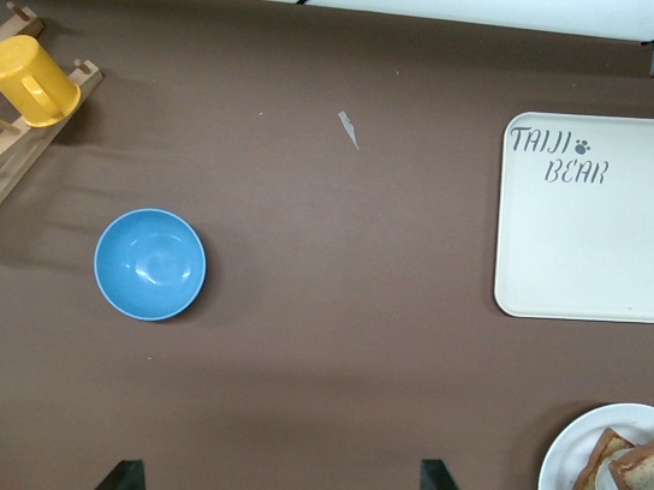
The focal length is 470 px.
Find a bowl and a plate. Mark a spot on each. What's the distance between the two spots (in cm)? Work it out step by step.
Bowl: pixel (148, 257), depth ≈ 59.3 cm
Plate: pixel (640, 423), depth ≈ 59.4 cm
Difference in the image plane ≈ 66.6 cm
Depth difference = 59.4 - 59.3 = 0.1 cm
Total distance = √(difference in the image plane² + depth difference²) = √(66.6² + 0.1²) = 66.6 cm
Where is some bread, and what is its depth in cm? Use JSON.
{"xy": [653, 474], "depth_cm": 51.4}
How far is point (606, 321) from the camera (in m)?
0.613
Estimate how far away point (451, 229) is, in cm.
60.8
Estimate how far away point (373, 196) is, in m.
0.607
